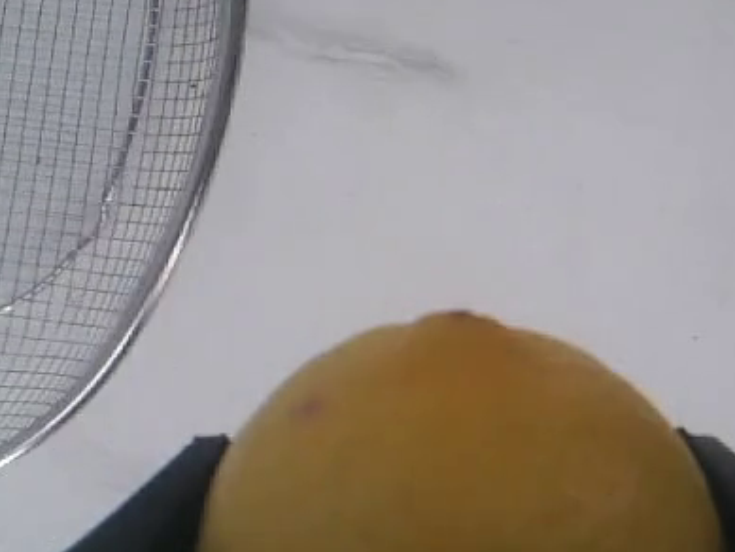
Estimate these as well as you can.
### the depth at the lemon located at x=458, y=543? Report lengths in metres. Digits only.
0.085

### What's the depth to pixel x=365, y=409? Report lengths in metres. Digits only.
0.095

### Determine whether pixel x=99, y=180 is positioned at a distance of less than 0.2 m from the camera. True or false?
false

### Find the distance between pixel x=21, y=23 and the camera. Report lengths in metres. Digits only.
0.339

### Out of pixel x=467, y=505 and pixel x=645, y=369, which is closer in?
pixel x=467, y=505

### Tell me which of pixel x=80, y=341 and pixel x=208, y=467 sits nearer to the lens.
pixel x=208, y=467

